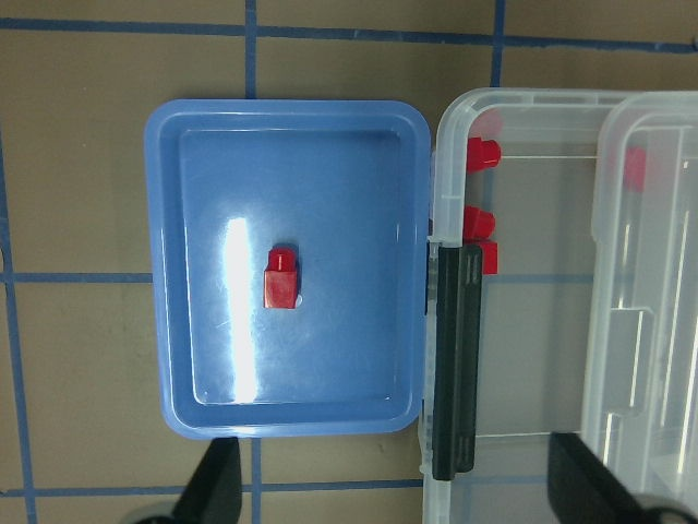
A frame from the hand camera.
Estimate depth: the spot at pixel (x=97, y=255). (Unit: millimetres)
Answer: 498
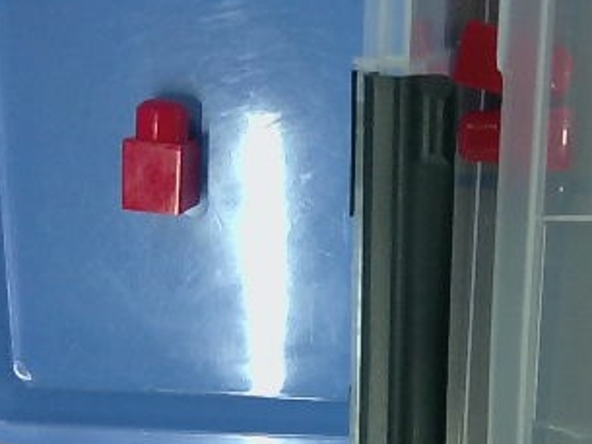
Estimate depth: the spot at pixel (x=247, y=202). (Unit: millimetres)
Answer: 502
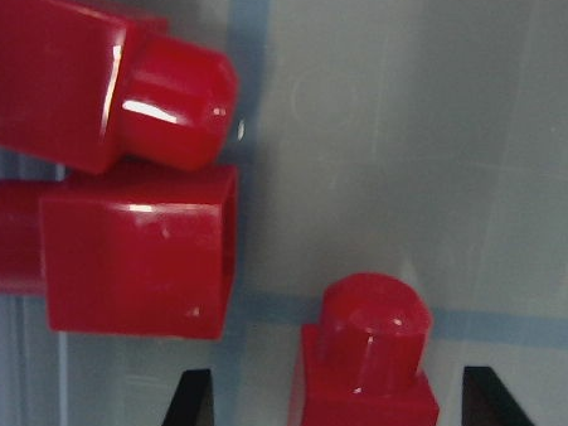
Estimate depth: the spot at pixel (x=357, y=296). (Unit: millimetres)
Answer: 140
